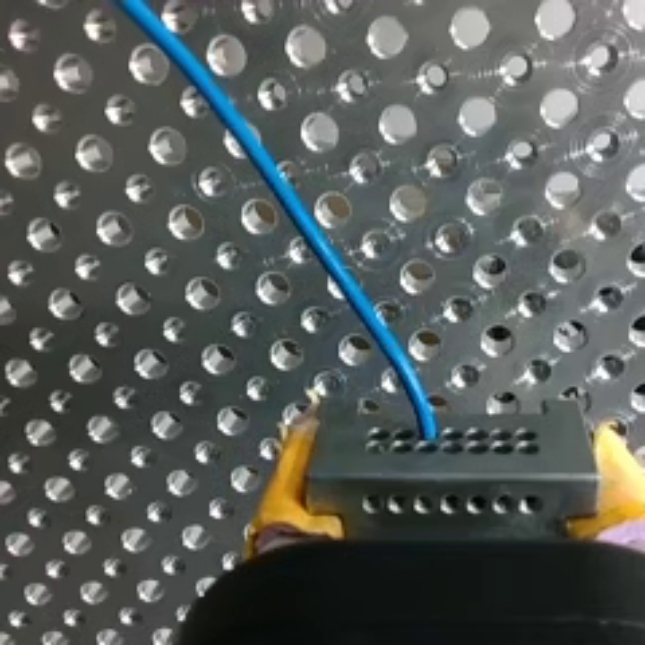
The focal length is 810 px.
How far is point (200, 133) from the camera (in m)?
0.207
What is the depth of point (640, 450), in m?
0.235
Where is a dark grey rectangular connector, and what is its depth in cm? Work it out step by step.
Location: (493, 482)
Endpoints: (309, 475), (594, 467)
Span in pixels = √((594 − 309)² + (475 − 467)²) = 285 px
True span ≈ 4.1 cm
Depth = focal length × true span / span in pixels = 810 × 4.1 / 285 = 11.7 cm
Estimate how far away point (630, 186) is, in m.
0.205
